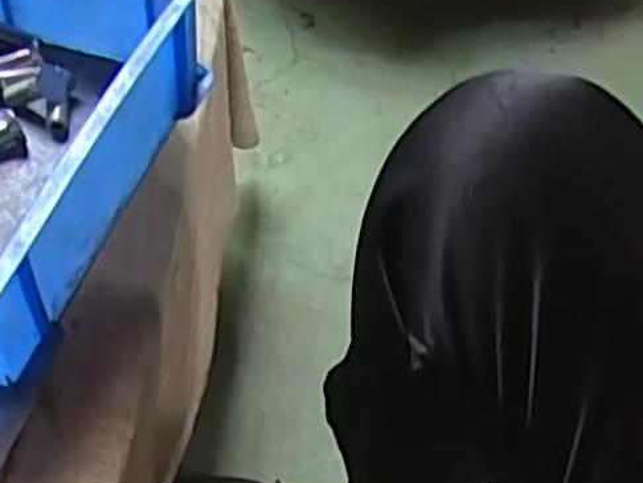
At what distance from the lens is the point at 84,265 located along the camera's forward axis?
426 mm

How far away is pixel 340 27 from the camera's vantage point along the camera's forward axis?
1.00 meters

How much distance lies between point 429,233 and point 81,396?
0.601 ft

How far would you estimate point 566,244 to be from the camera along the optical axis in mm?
341

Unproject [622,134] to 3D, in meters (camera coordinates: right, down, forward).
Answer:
(0.118, -0.041, 0.360)

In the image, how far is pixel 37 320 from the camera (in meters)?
0.39

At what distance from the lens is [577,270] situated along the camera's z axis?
13.45 inches

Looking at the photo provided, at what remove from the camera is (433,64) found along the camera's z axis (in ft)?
3.31

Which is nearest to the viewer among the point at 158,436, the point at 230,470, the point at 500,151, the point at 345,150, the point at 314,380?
the point at 500,151

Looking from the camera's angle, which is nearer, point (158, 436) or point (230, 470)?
point (158, 436)

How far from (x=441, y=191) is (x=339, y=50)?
0.65 meters

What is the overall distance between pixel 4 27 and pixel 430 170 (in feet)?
0.96

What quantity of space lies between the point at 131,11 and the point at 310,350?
0.38 m

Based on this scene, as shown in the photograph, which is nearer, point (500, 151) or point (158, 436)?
point (500, 151)

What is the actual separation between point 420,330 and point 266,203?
1.714 feet

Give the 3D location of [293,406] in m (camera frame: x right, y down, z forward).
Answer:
(-0.024, 0.143, 0.750)

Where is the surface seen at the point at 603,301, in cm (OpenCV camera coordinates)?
(10.8, 2.4, 34.5)

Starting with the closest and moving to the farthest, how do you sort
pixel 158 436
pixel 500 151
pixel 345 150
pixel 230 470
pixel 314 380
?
pixel 500 151 < pixel 158 436 < pixel 230 470 < pixel 314 380 < pixel 345 150

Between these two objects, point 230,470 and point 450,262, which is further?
point 230,470

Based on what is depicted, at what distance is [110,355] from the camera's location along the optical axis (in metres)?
0.43

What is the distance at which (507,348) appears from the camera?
0.35 meters

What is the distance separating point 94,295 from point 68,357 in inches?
1.43

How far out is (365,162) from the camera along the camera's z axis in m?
0.90
